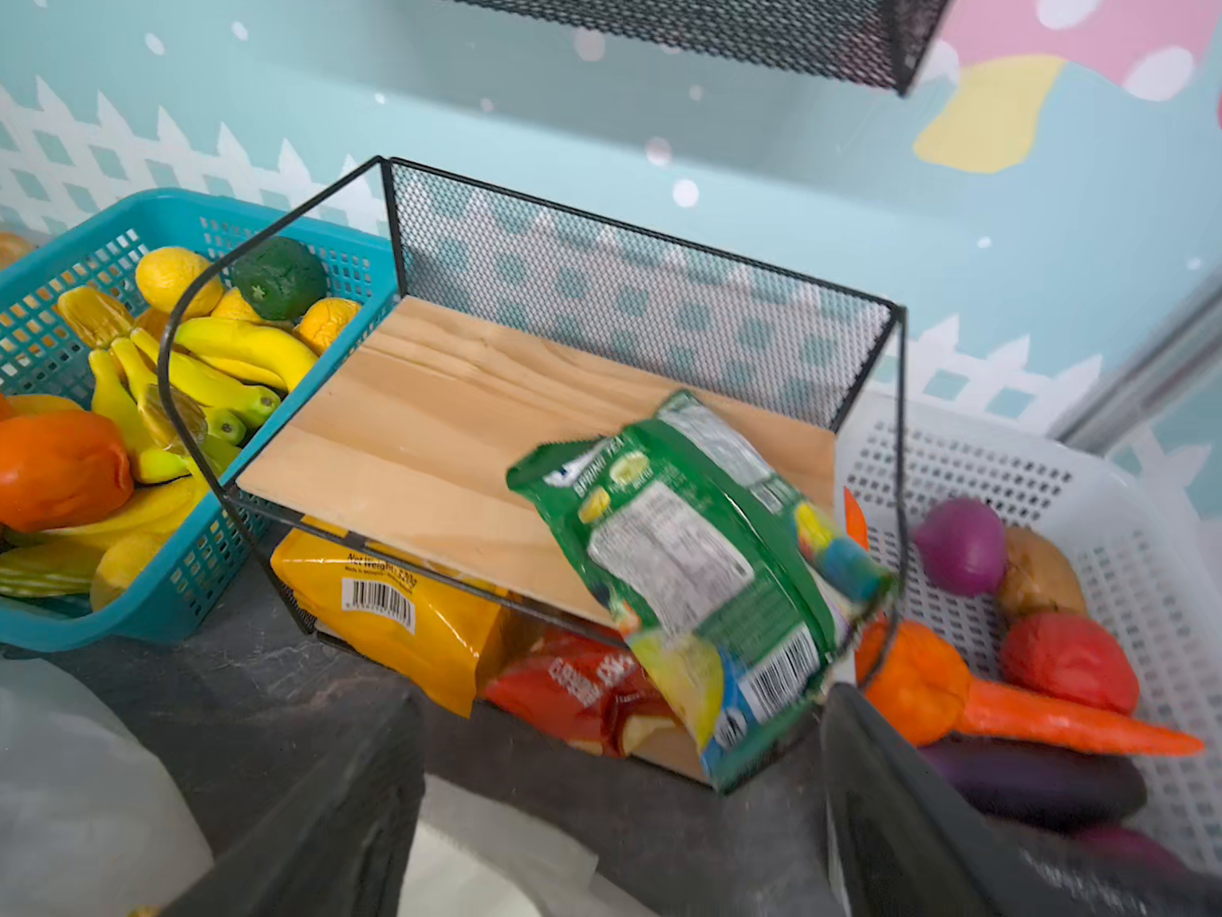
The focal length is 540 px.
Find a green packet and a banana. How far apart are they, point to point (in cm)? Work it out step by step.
Green packet: at (728, 579), depth ~ 20.1 cm
Banana: at (250, 343), depth ~ 44.5 cm
Offset across the image ~ 36.7 cm
Depth offset = 44.5 - 20.1 = 24.4 cm
Straight-line distance = sqrt(offset across the image**2 + depth offset**2) = sqrt(36.7**2 + 24.4**2) = 44.1 cm
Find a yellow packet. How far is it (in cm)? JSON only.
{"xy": [420, 626], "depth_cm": 30.0}
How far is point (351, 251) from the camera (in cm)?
49.0
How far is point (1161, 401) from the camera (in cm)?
42.4
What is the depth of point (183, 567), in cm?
31.5
